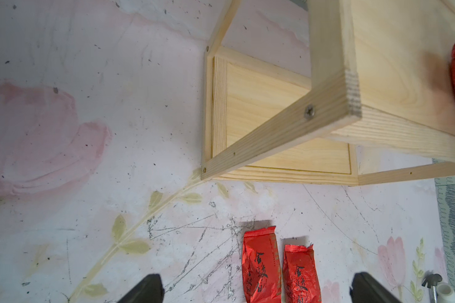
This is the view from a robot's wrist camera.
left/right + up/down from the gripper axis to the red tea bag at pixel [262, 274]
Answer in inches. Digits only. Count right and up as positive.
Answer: (0.3, -6.1)
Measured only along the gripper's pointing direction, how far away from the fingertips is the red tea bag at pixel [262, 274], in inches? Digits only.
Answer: 4.8
